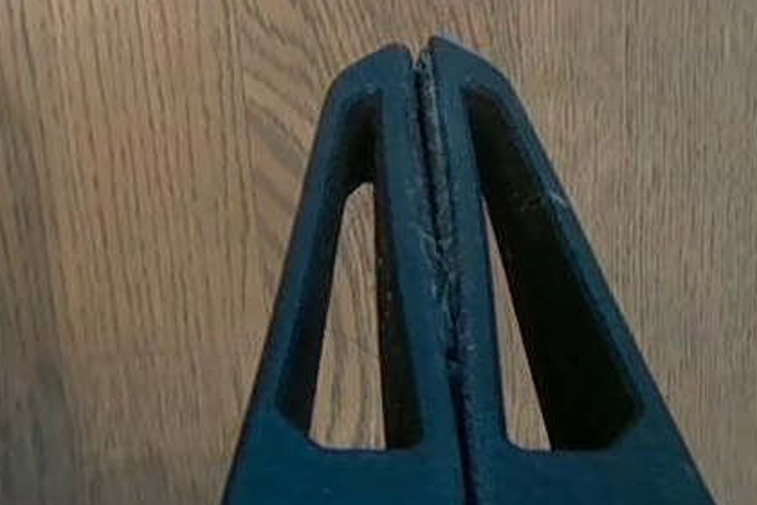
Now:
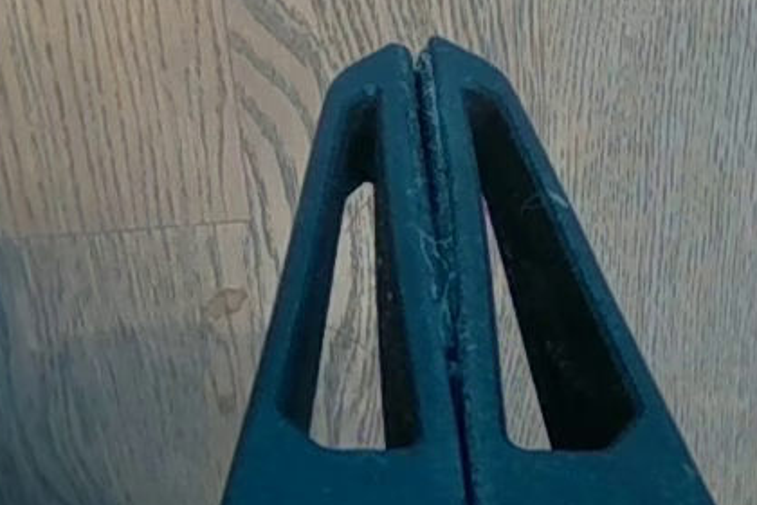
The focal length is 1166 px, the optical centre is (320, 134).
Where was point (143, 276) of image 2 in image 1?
[170, 396]
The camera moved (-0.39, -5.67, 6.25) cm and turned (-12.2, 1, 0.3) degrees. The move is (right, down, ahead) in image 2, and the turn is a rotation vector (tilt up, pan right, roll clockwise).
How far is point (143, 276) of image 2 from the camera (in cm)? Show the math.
Match in image 1: (170, 396)
Lens distortion: small
Corrected for the turn = (170, 396) rotated by (12.2, -1, -0.3) degrees = (154, 145)
Parallax in y = 145 - 276 = -131 px
Pixels from centre = 145 - 134 = 11 px
Depth = (focal length × move down - pixels from centre × move ahead) / parallax = (1166 × (-5.67) - 11 × 6.25) / (-131) = (-6611.22 - 68.75) / (-131) = -6679.97 / (-131) = 51.0 cm
